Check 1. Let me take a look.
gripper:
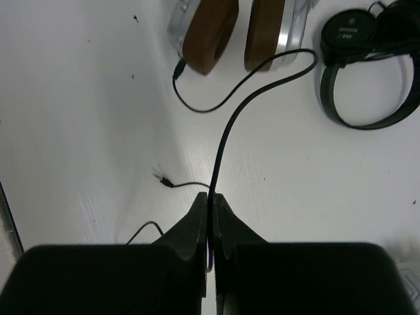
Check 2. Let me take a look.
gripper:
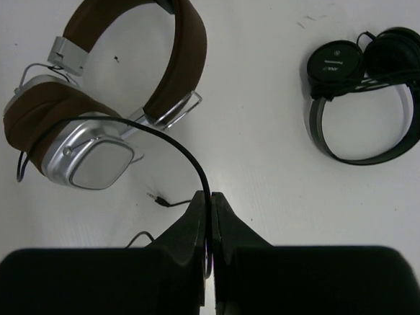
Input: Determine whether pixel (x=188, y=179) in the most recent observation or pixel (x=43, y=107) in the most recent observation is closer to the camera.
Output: Should be pixel (x=43, y=107) in the most recent observation.
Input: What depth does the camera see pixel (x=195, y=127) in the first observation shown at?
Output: About 349 mm from the camera.
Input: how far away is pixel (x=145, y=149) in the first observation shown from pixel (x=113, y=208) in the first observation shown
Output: Looks like 89 mm.
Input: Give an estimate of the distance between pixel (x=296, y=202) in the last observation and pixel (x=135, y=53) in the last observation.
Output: Around 289 mm, point to point.
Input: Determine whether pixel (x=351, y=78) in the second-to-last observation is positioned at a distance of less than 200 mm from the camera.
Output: no
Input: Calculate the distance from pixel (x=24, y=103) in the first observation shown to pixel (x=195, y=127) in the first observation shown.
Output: Roughly 210 mm.
